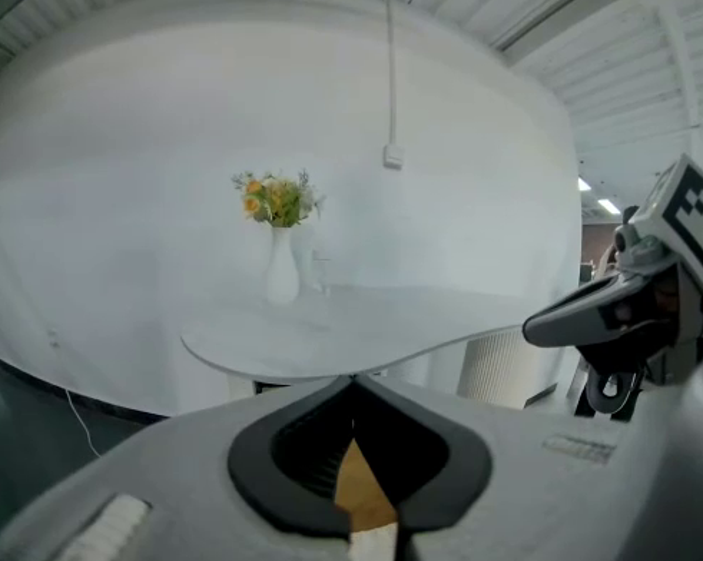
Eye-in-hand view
Quick one: depth of pixel (214, 193)?
Options: 127.4 in | 268.1 in | 60.6 in | 28.8 in
Answer:
28.8 in
Along the viewing direction, how far away is pixel (536, 201)?
Options: 45.8 in | 21.8 in
Answer:
45.8 in
What is the distance between the camera and pixel (338, 284)?
Options: 35.3 in | 314.5 in | 151.7 in | 73.2 in
Answer:
35.3 in
Not the pixel distance, the real one: how far is pixel (214, 193) from pixel (513, 92)?
Options: 52.1 in | 21.4 in | 81.3 in | 33.4 in
Answer:
81.3 in
closer to camera: pixel (513, 92) or pixel (182, 272)?
Options: pixel (513, 92) | pixel (182, 272)
Answer:
pixel (182, 272)
What distance is there between pixel (338, 284) and pixel (182, 272)?
Options: 25.1 in | 13.0 in
Answer:
25.1 in
